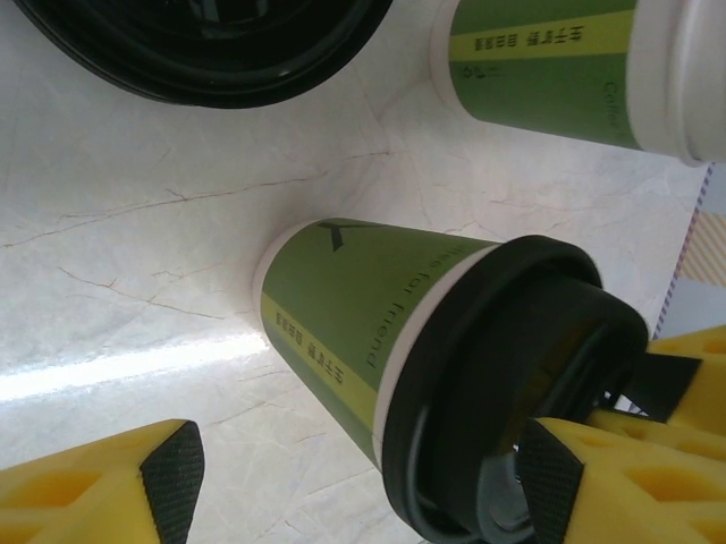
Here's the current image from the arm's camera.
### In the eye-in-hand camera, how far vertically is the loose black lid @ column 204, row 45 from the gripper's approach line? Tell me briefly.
About 7.5 cm up.

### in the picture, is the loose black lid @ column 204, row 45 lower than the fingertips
No.

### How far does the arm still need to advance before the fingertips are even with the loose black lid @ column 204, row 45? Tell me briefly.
I'd say 5.2 cm.

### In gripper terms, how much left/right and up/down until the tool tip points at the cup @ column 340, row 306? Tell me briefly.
Translate 0.5 cm left and 0.7 cm up.

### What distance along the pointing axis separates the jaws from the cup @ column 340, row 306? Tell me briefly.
4.4 cm from the fingertips.

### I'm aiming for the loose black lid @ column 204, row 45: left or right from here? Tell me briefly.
Pretty sure it's left.

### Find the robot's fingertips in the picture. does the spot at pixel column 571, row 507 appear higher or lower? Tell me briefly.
The spot at pixel column 571, row 507 is lower in the picture.

